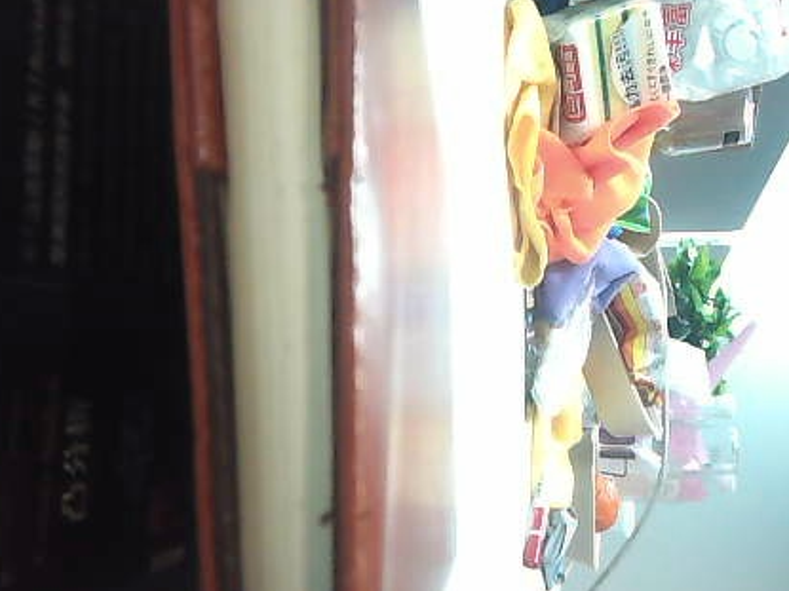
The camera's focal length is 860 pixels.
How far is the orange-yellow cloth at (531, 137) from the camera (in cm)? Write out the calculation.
Real span ≈ 24.8 cm
Edge pixels: (531, 0), (531, 285)
Span in pixels = 285 - 0 = 285 px
Distance from the camera = focal length * real span / span in pixels = 860 * 24.8 / 285 = 74.8 cm
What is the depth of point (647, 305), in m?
0.952
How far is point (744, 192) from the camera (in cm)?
173.2
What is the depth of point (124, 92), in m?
0.152
